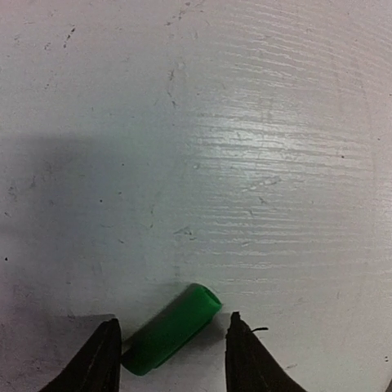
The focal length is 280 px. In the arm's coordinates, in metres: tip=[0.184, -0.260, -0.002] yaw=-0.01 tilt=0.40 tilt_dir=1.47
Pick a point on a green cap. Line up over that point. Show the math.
Green cap: pixel (170, 330)
Going straight down, the gripper lands at: (177, 331)
Error right in the picture ≈ -0.003 m
Error up in the picture ≈ 0.002 m
Picture right, in the arm's axes = (cos(yaw), sin(yaw)) = (cos(-0.01), sin(-0.01)) = (1.000, -0.010)
Picture up, in the arm's axes = (-sin(yaw), cos(yaw)) = (0.010, 1.000)
Move = error right × picture right + error up × picture up = -0.003 × (1.000, -0.010) + 0.002 × (0.010, 1.000) = (-0.003, 0.002) m
Goal = tip + move = (0.184, -0.260) + (-0.003, 0.002) = (0.181, -0.258) m
Distance to move = √((-0.003)² + 0.002²) = 0.004 m
Lined up already (within 0.02 m)? 0.004 < 0.02, so yes
